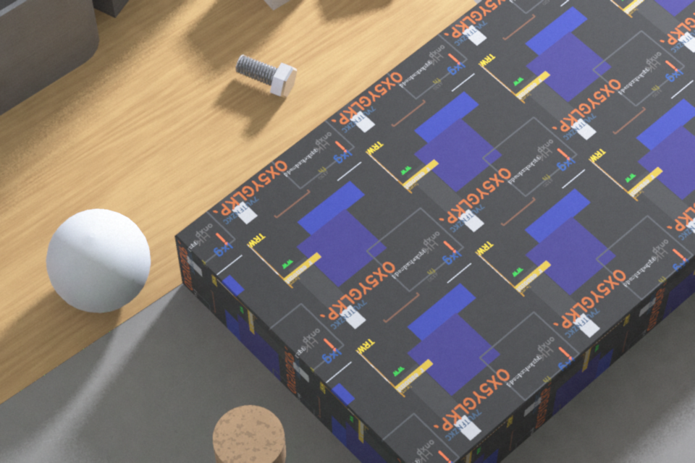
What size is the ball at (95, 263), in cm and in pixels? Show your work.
True size ≈ 5.6 cm
Edges: (61, 297), (135, 224)
Size in pixels = √((135 - 61)² + (297 - 224)²) = 104 px
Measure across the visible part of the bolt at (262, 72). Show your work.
True size ≈ 3.6 cm
Edges: (237, 62), (293, 84)
Size in pixels = √((293 - 237)² + (84 - 62)²) = 60 px
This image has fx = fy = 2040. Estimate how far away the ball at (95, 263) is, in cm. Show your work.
Distance from the camera = focal length · true size / size in pixels = 2040 · 5.6 / 104 = 109.8 cm
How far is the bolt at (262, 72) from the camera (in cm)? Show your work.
Distance from the camera = focal length · true size / size in pixels = 2040 · 3.6 / 60 = 122.4 cm
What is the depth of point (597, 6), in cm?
117.6
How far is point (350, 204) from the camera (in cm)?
111.1
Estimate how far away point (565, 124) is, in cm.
113.6
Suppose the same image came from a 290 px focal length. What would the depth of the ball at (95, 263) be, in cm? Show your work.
Distance from the camera = focal length · true size / size in pixels = 290 · 5.6 / 104 = 15.6 cm
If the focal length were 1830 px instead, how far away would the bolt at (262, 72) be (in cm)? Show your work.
Distance from the camera = focal length · true size / size in pixels = 1830 · 3.6 / 60 = 109.8 cm
